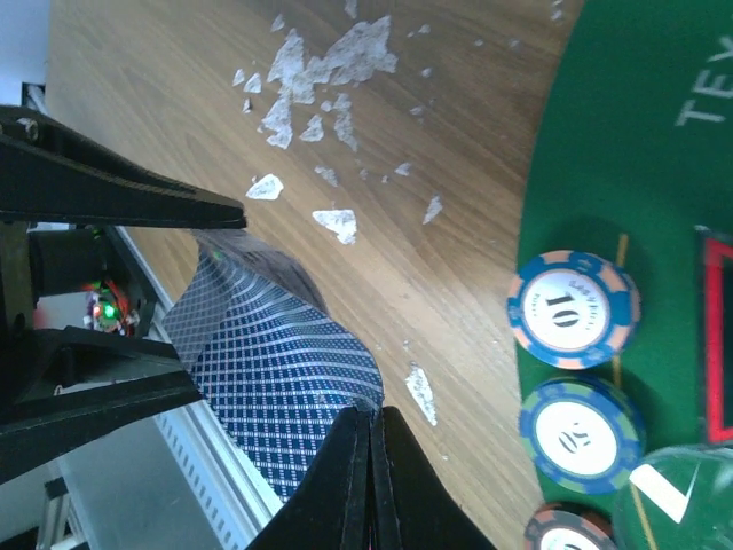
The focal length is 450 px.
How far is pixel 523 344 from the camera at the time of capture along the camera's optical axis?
6.26 inches

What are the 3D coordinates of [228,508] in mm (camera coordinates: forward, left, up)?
(355, 112, -185)

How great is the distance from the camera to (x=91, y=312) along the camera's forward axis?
0.495 metres

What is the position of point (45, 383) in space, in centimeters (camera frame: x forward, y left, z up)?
(14.4, 10.5, -3.4)

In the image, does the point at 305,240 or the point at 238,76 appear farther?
the point at 238,76

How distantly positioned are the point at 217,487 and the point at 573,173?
35.2cm

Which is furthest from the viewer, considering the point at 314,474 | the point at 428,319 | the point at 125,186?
the point at 428,319

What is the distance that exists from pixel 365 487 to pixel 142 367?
0.124m

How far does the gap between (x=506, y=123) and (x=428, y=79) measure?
0.043 meters

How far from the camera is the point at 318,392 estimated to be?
108 millimetres

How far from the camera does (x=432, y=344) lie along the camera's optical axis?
208 mm

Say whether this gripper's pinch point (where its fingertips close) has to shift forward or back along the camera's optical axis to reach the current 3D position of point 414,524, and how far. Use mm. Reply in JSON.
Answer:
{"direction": "back", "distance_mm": 43}

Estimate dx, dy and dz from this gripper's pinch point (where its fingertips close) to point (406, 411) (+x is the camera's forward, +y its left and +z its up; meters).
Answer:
(0.128, -0.018, -0.034)

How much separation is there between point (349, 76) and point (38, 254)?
336 millimetres

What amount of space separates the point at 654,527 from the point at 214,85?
32.9cm

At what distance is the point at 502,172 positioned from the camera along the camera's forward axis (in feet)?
0.578

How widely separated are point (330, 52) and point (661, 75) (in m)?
0.152

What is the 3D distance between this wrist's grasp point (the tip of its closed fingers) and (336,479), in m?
0.034

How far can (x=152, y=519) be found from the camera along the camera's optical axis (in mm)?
467

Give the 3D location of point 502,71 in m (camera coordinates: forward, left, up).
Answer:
(0.171, -0.051, 0.079)

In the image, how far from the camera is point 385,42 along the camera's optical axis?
0.674 ft

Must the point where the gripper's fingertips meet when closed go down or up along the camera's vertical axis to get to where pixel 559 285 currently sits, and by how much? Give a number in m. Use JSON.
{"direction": "up", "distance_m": 0.030}

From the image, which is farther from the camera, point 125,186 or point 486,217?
point 486,217

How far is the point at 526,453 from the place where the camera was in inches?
7.22

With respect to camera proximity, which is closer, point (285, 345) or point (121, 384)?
point (285, 345)

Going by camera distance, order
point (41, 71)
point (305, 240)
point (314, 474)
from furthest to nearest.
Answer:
1. point (41, 71)
2. point (305, 240)
3. point (314, 474)

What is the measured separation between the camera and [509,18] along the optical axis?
0.548 feet
